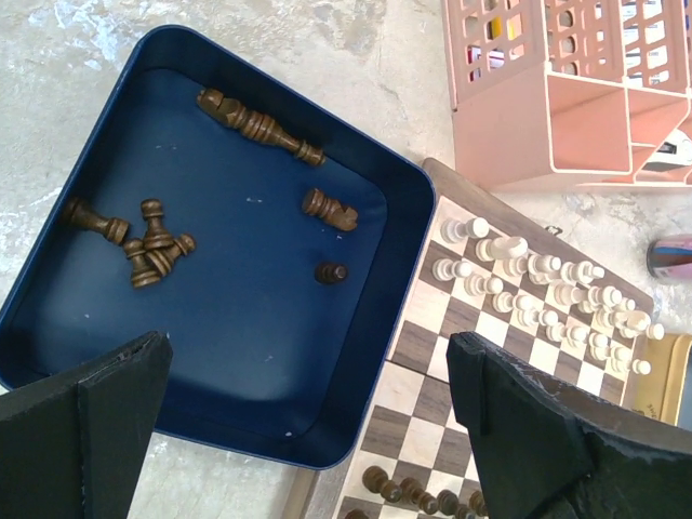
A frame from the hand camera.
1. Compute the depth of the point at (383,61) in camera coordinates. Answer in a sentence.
It's 341 millimeters away.
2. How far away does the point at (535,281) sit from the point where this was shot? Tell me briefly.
Roughly 366 millimeters.
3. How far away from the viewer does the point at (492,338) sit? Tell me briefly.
347 millimeters or so.
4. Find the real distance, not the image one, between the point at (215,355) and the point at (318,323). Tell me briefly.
About 69 millimeters, straight-line.
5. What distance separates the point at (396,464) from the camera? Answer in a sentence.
It's roughly 306 millimeters from the lens.
